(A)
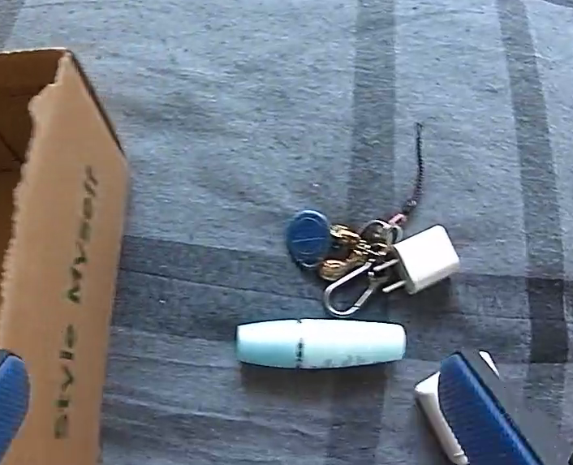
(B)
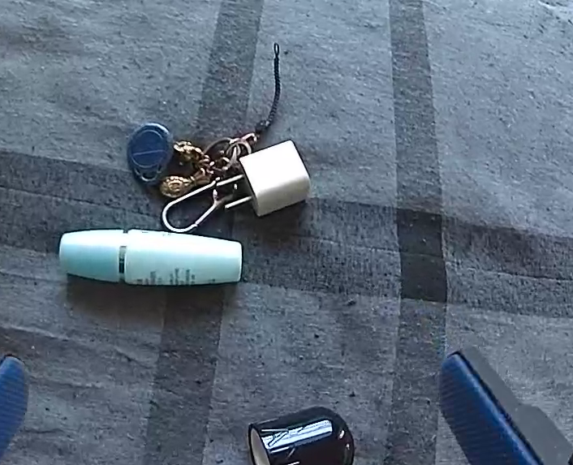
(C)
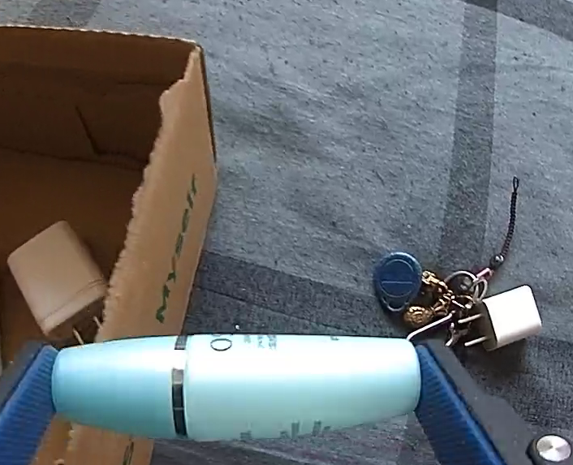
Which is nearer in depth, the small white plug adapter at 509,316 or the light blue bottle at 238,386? The light blue bottle
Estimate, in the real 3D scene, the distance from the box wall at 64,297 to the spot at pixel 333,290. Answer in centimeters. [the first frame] 14.9 centimeters
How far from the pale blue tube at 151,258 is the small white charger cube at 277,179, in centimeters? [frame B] 7.3 centimeters
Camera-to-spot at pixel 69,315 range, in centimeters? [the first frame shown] 20.5 centimeters
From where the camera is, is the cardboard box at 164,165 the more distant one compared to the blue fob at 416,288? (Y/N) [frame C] N
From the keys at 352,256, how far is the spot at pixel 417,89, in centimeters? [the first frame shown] 12.7 centimeters
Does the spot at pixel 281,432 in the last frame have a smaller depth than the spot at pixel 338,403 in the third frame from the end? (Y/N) Y
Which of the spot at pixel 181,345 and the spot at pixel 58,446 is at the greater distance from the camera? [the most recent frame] The spot at pixel 58,446
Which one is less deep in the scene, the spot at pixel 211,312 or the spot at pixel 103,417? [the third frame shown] The spot at pixel 103,417
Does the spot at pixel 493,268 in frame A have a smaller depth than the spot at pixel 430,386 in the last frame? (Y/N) N
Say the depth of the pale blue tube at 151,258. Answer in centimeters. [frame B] 22.5 centimeters
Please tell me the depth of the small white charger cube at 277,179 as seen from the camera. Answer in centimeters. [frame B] 24.9 centimeters
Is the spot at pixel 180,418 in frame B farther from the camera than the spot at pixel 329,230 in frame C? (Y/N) N
